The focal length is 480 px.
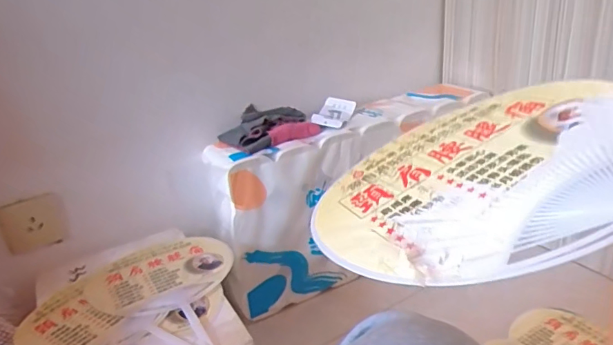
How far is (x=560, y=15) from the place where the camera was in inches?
35.66

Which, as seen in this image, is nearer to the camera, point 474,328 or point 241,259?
point 241,259

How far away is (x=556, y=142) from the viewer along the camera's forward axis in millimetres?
300

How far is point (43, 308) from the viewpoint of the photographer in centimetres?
67.4

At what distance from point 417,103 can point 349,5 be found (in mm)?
285

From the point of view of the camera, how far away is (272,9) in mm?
1020

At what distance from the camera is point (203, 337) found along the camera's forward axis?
0.613m

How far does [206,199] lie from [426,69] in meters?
0.627

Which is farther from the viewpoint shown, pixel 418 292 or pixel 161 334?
pixel 418 292

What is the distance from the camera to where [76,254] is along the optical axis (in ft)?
2.605

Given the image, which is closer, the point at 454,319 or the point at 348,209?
the point at 348,209

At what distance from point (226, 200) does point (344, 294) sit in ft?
1.091

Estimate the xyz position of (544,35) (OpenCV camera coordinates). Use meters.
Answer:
(0.465, -0.268, 0.945)

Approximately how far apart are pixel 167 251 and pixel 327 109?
0.411 m

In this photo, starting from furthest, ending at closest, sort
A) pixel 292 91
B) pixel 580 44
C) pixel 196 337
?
pixel 292 91 → pixel 580 44 → pixel 196 337

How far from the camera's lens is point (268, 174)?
843 mm

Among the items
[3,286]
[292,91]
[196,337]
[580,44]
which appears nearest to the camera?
[196,337]

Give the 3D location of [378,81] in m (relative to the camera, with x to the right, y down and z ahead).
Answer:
(0.178, -0.225, 1.189)

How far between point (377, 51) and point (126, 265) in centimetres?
74.9

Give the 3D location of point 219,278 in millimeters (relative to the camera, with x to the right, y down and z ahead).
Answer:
(-132, 161, 732)

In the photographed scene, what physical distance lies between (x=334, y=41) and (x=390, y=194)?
2.830ft

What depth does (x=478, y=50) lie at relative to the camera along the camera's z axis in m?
1.079

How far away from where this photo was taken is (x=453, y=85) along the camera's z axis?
116.6 centimetres
